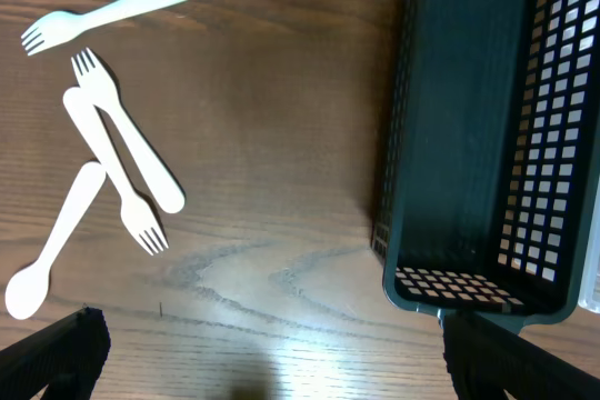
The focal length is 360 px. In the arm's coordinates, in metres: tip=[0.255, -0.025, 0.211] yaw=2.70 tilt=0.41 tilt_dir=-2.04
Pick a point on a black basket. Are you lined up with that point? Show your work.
Black basket: pixel (508, 62)
Spot straight below the gripper: (266, 227)
Error right in the picture ≈ 0.206 m
Error up in the picture ≈ 0.145 m
Picture right, in the arm's axes = (cos(yaw), sin(yaw)) = (cos(2.70), sin(2.70)) = (-0.904, 0.427)
Picture up, in the arm's axes = (-sin(yaw), cos(yaw)) = (-0.427, -0.904)
Move = error right × picture right + error up × picture up = 0.206 × (-0.904, 0.427) + 0.145 × (-0.427, -0.904) = (-0.248, -0.043) m
Goal = tip + move = (0.255, -0.025) + (-0.248, -0.043) = (0.007, -0.068) m
Length of the move = √((-0.248)² + (-0.043)²) = 0.252 m
Lined up (within 0.02 m)? 0.252 ≥ 0.02, so no
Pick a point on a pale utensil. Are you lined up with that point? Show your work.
Pale utensil: pixel (27, 288)
Spot straight below the gripper: (266, 227)
Error right in the picture ≈ -0.216 m
Error up in the picture ≈ -0.059 m
Picture right, in the arm's axes = (cos(yaw), sin(yaw)) = (cos(2.70), sin(2.70)) = (-0.904, 0.427)
Picture up, in the arm's axes = (-sin(yaw), cos(yaw)) = (-0.427, -0.904)
Move = error right × picture right + error up × picture up = -0.216 × (-0.904, 0.427) + (-0.059) × (-0.427, -0.904) = (0.220, -0.039) m
Goal = tip + move = (0.255, -0.025) + (0.220, -0.039) = (0.475, -0.064) m
Length of the move = √(0.220² + (-0.039)²) = 0.223 m
Lined up (within 0.02 m)? 0.223 ≥ 0.02, so no
